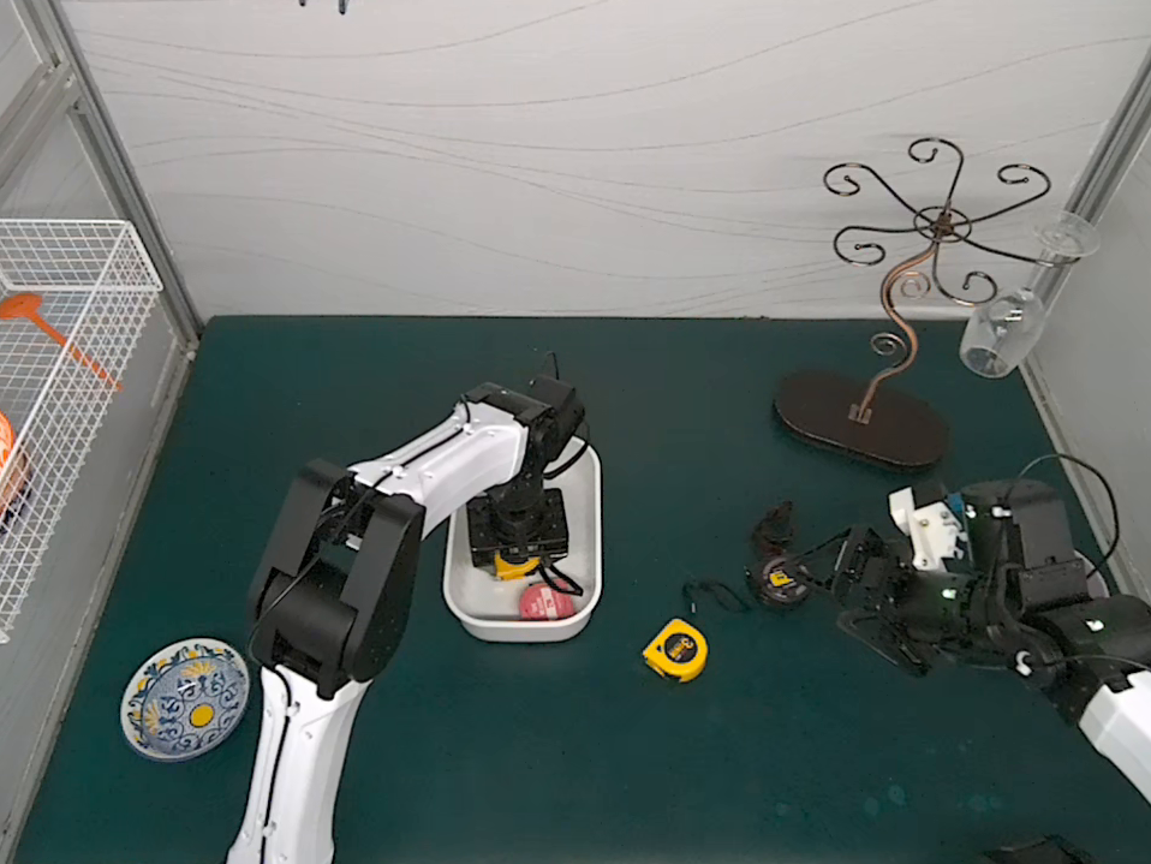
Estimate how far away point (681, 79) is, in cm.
99.2
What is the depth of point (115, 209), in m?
1.068
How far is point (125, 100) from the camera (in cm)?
99.0
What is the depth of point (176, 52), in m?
0.948
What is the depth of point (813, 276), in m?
1.202
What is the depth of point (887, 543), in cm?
70.4
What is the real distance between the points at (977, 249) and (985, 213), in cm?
5.2
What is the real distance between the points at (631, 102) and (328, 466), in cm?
61.5
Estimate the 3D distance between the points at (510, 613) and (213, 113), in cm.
65.5
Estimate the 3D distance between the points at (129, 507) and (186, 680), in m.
0.306
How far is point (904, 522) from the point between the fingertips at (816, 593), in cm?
10.0
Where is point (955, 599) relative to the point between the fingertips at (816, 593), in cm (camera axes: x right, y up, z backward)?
7.0, 2.3, 12.7
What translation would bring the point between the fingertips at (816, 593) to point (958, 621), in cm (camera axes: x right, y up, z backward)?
6.9, 0.7, 13.3
